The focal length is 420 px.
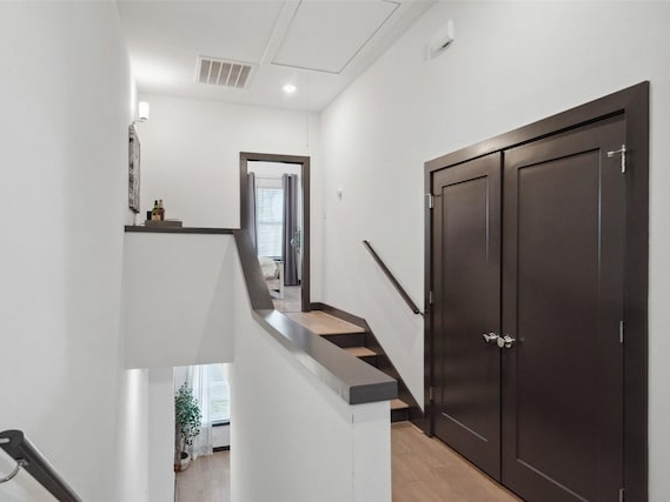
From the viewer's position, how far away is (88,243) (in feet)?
6.71

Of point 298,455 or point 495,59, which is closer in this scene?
point 298,455

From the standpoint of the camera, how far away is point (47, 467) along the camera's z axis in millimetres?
1058

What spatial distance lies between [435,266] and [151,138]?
3603 mm

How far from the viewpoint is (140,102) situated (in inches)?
167

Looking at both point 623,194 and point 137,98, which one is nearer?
point 623,194

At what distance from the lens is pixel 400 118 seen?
355 centimetres

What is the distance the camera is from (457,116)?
2839 millimetres

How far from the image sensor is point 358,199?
4.36m

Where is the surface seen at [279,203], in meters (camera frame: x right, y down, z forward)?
(-1.26, -1.06, 9.39)

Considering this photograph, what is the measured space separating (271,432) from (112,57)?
103 inches

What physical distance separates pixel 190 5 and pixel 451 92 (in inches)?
78.5

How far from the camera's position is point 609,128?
187cm

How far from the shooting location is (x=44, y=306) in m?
1.41

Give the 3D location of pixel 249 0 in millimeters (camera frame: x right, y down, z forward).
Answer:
(-619, -1800, 2971)

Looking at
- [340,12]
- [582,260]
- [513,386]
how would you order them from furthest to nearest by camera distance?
[340,12] → [513,386] → [582,260]

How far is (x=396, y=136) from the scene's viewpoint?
3.62m

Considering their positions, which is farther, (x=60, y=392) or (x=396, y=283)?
(x=396, y=283)

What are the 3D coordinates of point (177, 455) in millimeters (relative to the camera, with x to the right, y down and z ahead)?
(-2517, 3265, 6549)

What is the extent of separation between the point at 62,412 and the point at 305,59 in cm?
343

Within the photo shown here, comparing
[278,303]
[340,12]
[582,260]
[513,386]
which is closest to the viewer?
[582,260]

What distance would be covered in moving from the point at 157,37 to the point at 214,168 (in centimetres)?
174

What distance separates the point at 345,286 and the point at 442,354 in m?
1.85
